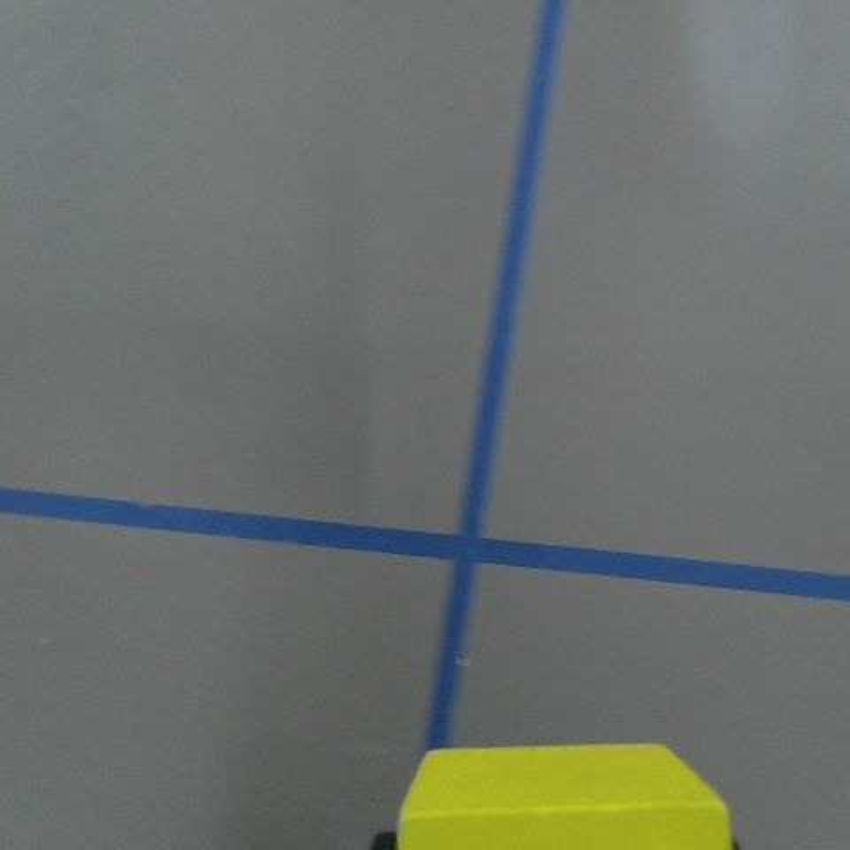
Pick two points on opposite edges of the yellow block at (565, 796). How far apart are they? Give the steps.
True size ≈ 5.6 cm
Endpoints: (406, 796), (718, 796)
Size in the image = 718 − 406 = 312 px
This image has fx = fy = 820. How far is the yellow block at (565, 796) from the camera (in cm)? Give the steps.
Depth = focal length × true size / size in the image = 820 × 5.6 / 312 = 14.7 cm
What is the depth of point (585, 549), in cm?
33.1
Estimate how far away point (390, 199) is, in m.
0.349
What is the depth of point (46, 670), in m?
0.333
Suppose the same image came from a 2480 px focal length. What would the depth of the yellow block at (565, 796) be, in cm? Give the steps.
Depth = focal length × true size / size in the image = 2480 × 5.6 / 312 = 44.5 cm
